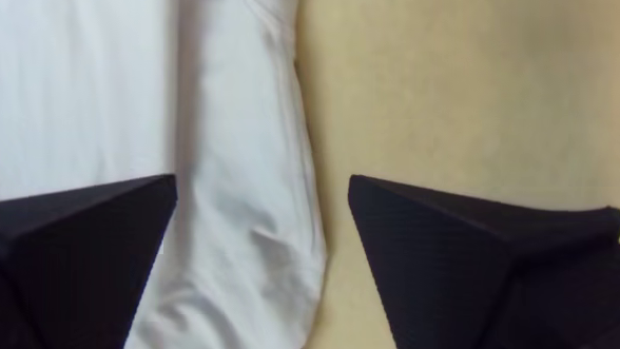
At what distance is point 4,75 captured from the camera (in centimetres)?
25.6

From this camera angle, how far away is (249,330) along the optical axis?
0.801ft

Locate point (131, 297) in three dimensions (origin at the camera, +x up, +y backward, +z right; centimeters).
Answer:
(-3.7, -8.8, -4.7)

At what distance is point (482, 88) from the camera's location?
0.167m

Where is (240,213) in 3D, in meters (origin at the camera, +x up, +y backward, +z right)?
(-0.025, -0.219, -0.041)

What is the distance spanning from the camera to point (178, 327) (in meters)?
0.264

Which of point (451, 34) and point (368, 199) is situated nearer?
point (368, 199)

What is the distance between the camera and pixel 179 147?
0.219 m

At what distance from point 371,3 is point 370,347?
0.696ft

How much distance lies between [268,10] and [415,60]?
85 millimetres

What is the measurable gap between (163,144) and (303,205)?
98mm

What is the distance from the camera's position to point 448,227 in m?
0.070

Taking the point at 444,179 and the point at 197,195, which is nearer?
the point at 444,179

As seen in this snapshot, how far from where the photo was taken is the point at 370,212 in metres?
0.107

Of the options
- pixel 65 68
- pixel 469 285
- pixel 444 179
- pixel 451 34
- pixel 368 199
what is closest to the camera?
pixel 469 285

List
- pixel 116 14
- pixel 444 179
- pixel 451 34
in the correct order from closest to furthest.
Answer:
pixel 451 34 → pixel 444 179 → pixel 116 14

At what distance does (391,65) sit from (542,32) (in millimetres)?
87

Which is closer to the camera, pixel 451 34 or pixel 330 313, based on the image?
pixel 451 34

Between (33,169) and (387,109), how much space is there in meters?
0.314

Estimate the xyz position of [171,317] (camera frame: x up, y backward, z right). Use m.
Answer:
(-0.122, -0.263, -0.106)

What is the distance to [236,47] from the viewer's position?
0.633 ft

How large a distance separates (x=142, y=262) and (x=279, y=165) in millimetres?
119

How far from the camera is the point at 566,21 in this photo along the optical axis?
0.145m
